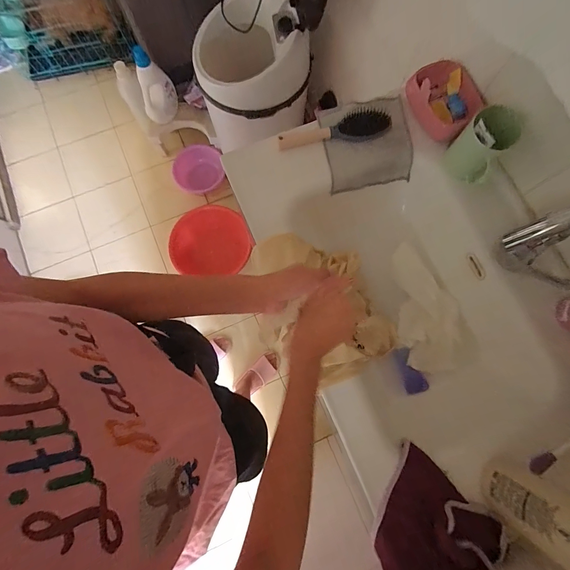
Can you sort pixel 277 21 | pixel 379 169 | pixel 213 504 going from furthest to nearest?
pixel 277 21, pixel 379 169, pixel 213 504

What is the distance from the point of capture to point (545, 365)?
0.531 m

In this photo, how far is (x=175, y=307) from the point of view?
0.366 m

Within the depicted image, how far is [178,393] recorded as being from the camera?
32.5 centimetres

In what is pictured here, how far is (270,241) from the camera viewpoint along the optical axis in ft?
1.822

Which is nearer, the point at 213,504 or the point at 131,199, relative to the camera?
the point at 213,504

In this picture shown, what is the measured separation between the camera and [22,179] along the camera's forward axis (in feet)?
4.717

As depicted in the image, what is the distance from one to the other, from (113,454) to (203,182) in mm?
1384

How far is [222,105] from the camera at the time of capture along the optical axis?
975 mm

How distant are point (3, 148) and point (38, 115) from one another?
23.7cm

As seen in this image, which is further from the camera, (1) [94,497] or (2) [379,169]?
(2) [379,169]

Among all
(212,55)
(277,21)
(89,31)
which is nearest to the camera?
(277,21)

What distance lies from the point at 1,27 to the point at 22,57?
13.2 cm

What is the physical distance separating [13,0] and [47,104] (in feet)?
1.461

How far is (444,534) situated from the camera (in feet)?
1.465

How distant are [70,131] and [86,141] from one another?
92mm

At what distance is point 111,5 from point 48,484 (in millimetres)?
2159

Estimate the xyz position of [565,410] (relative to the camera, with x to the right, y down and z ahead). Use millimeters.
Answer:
(465, 207, 489)

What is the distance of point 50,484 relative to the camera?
0.174m

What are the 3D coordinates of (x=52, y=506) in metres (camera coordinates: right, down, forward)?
(-0.133, 0.126, 0.169)

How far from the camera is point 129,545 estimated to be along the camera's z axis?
0.609 ft

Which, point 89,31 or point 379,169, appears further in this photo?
point 89,31

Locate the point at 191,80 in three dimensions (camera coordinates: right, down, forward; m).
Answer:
(-0.422, -0.923, 1.331)
